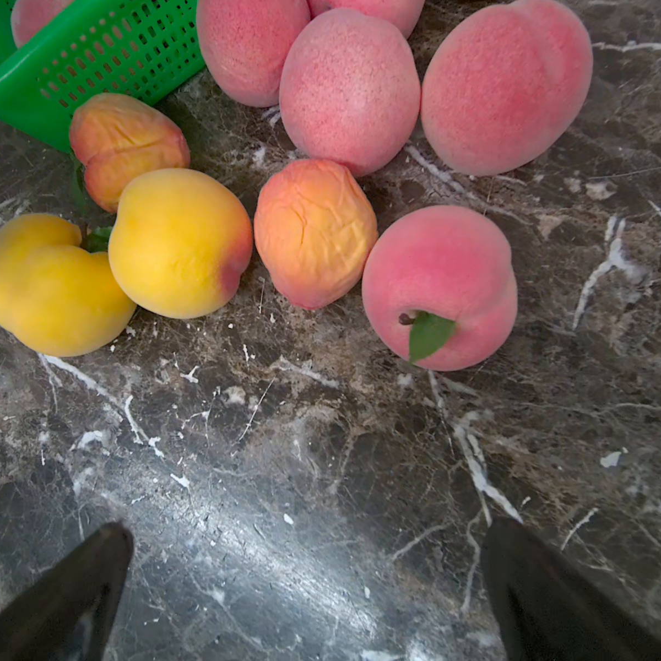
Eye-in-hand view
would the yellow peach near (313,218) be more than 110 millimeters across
No.
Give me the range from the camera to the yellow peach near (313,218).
18.3 centimeters.
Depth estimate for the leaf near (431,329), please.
16.5 centimeters.
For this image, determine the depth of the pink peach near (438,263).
16.4 centimeters.
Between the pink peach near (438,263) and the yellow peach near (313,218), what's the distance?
6.3 centimeters.
